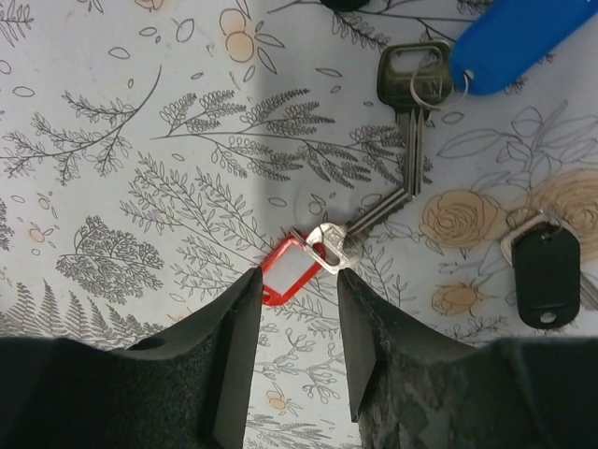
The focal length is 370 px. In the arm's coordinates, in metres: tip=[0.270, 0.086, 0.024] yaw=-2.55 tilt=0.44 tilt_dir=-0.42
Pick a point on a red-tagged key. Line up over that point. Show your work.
Red-tagged key: at (287, 268)
Where the gripper would land: (309, 253)
Gap right in the image ≈ -0.011 m
Gap up in the image ≈ -0.011 m
Image right, in the arm's axes = (cos(yaw), sin(yaw)) = (cos(-2.55), sin(-2.55)) = (-0.830, -0.558)
Image up, in the arm's axes = (-sin(yaw), cos(yaw)) = (0.558, -0.830)
Move = gap right · image right + gap up · image up = -0.011 · (-0.830, -0.558) + (-0.011) · (0.558, -0.830) = (0.003, 0.015) m
Goal = tip + move = (0.270, 0.086) + (0.003, 0.015) = (0.273, 0.101) m
Length of the move = √(0.003² + 0.015²) = 0.015 m
Lined up before moving (within 0.02 m)? 0.015 < 0.02, so yes
